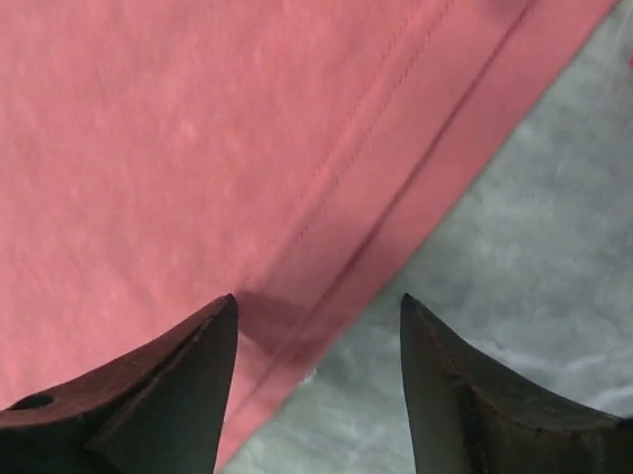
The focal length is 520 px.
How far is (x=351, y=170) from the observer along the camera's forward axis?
5.22 inches

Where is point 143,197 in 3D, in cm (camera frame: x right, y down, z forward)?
(-4.7, -1.1, 14.4)

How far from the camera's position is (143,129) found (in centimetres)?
13.6

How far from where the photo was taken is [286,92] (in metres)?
0.127

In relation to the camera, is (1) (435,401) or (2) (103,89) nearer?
(1) (435,401)

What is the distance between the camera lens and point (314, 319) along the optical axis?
0.503ft

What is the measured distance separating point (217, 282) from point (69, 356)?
0.062 meters

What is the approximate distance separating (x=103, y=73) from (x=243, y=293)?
6.9 centimetres

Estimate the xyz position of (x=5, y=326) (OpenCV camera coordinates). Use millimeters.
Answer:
(-101, 29, 171)

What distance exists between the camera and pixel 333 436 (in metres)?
0.173

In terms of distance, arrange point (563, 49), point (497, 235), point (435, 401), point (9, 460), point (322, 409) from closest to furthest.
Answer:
point (9, 460), point (435, 401), point (563, 49), point (497, 235), point (322, 409)

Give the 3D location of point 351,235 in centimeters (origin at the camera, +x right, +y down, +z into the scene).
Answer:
(0.9, -0.1, 14.0)

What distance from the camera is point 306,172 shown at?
0.442ft

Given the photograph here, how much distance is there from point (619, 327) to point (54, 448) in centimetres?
14.3

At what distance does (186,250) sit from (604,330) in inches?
4.75

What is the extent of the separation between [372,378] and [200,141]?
8.7 centimetres

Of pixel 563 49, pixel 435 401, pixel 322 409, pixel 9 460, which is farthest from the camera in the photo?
pixel 322 409

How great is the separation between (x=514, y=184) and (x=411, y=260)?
33 millimetres

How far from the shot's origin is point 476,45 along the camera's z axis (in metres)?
0.116

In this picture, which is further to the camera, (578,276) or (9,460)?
(578,276)

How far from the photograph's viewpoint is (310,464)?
0.590ft

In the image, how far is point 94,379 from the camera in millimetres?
88
